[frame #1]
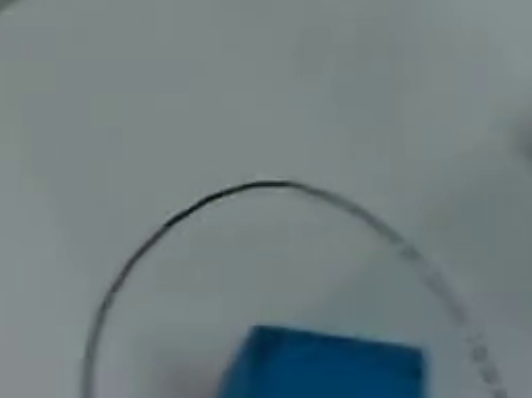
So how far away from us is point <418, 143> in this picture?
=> 44.5 centimetres
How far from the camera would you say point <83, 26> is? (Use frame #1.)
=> 43.6 centimetres
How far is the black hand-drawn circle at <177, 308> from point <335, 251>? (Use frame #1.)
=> 5.7 centimetres
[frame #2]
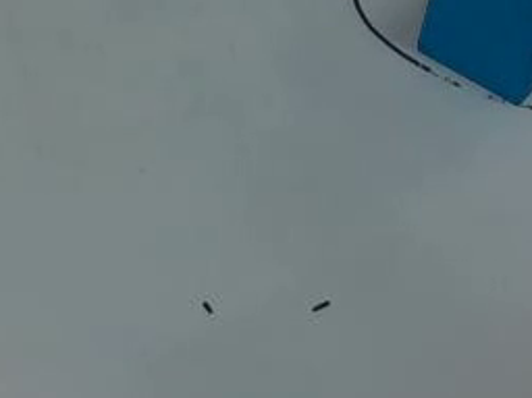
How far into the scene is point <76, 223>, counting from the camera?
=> 47.3 centimetres
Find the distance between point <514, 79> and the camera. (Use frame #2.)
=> 52.6 centimetres
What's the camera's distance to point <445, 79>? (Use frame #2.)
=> 53.8 centimetres
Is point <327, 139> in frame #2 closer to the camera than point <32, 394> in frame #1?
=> no
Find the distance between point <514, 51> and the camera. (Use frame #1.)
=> 47.2 centimetres
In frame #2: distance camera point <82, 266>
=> 46.0 centimetres
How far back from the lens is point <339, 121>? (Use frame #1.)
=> 44.2 centimetres
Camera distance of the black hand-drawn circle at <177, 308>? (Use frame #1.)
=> 39.8 centimetres
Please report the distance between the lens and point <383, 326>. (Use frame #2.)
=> 45.6 centimetres
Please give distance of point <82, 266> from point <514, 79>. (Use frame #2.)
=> 19.4 centimetres
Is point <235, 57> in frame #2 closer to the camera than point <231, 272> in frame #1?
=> no
